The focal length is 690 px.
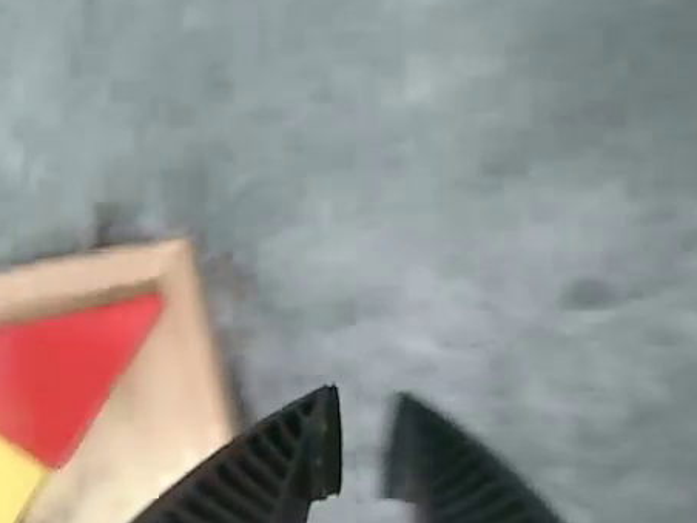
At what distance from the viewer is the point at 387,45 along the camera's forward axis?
0.20 m

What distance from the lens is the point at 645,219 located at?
0.20 meters

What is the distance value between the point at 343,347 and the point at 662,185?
10.8cm

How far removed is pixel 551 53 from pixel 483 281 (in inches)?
2.69

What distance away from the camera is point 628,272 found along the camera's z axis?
0.20 meters

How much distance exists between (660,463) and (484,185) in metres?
0.10

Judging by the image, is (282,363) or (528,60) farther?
(282,363)

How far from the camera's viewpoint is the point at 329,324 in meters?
0.22

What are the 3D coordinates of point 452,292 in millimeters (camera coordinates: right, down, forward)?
(32, 10, 213)

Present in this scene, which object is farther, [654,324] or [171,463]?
[171,463]

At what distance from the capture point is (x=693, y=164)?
0.20 metres

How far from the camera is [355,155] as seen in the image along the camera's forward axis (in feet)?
0.69

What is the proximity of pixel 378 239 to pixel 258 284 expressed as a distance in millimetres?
40

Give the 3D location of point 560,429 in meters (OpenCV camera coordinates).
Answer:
(0.067, 0.053, 0.215)

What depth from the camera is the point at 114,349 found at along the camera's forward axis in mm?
218

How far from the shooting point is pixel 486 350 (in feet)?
0.70

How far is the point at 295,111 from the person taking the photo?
21.0 centimetres

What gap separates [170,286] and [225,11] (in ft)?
0.27

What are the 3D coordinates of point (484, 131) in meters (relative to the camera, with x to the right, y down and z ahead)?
(0.040, -0.038, 0.204)

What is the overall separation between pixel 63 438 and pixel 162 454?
3.0 cm
